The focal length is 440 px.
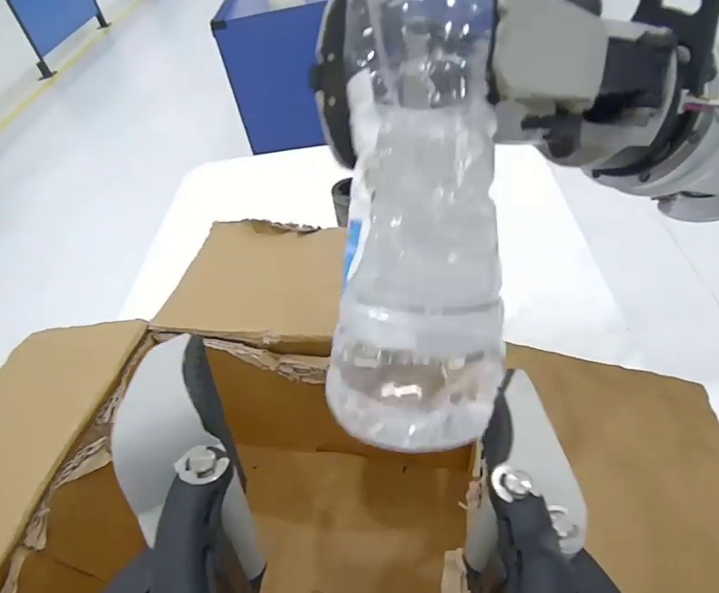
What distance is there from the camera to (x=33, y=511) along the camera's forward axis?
0.670 feet

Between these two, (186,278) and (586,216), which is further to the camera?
(586,216)

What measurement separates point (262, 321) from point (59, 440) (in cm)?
13.8

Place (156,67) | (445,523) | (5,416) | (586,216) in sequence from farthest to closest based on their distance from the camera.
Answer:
(156,67) → (586,216) → (445,523) → (5,416)

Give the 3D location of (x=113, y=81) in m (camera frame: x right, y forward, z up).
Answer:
(-1.816, 3.416, 1.584)

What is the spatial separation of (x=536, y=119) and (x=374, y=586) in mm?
310

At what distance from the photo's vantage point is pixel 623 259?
145.0 cm

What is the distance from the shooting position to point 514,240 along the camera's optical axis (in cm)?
57.0

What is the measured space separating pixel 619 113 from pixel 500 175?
20.86 inches

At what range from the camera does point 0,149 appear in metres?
2.867

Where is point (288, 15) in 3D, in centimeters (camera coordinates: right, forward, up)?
(-14.4, 96.2, 56.2)

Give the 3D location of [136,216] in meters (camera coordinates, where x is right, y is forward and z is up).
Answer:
(-1.009, 2.035, 0.361)

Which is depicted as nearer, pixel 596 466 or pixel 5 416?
pixel 596 466

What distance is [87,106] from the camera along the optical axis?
3127 mm

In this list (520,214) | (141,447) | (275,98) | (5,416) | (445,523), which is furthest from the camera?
(275,98)

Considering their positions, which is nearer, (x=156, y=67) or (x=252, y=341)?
(x=252, y=341)

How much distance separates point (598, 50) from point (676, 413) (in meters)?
0.177

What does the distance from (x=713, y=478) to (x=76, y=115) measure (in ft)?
12.263

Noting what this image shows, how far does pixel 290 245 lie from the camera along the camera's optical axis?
347 mm

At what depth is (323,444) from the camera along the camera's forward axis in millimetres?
372

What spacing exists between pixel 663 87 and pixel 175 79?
3.650m

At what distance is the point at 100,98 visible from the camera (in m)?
3.214

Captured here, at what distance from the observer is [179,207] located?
738mm
